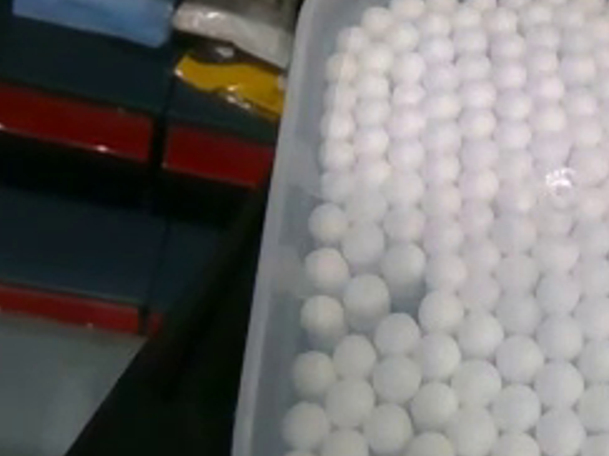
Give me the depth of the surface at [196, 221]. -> Roughly 44.3in from the viewpoint.
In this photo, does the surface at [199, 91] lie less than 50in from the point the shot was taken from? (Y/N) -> Y
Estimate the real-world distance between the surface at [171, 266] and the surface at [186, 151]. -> Looks like 15.4in.
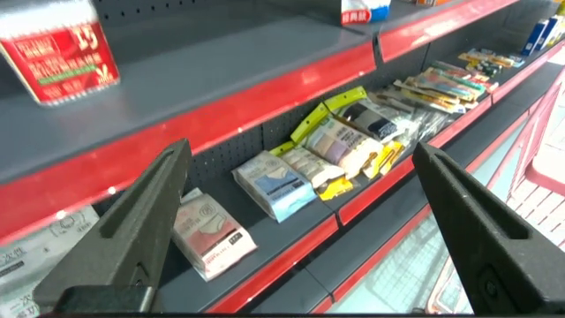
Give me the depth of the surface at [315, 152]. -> Roughly 33.2in from the viewpoint.
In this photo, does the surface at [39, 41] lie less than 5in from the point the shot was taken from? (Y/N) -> N
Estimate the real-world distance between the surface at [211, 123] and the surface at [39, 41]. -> Looks like 6.4in.
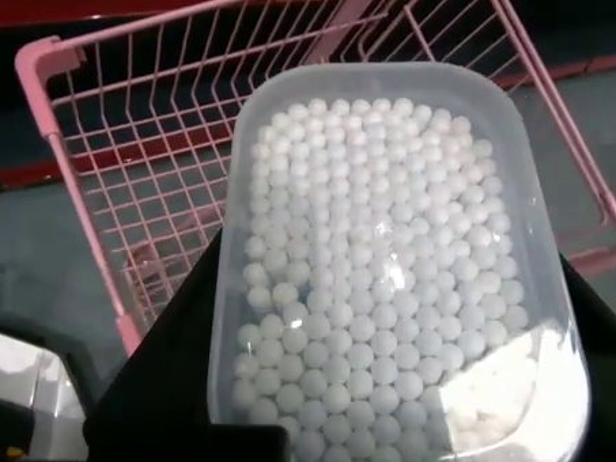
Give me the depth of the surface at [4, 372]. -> Roughly 29.5in from the viewpoint.
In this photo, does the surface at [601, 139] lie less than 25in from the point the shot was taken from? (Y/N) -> N
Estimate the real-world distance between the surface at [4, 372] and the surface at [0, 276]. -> Looks like 14.4in.
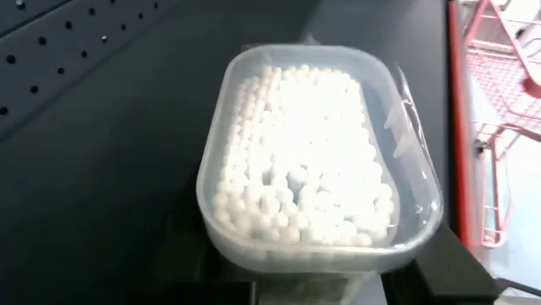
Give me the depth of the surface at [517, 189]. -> Roughly 45.8in from the viewpoint.
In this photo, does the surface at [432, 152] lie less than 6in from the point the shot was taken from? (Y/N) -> N
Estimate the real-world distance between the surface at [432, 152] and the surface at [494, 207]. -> Looks like 45.5in.
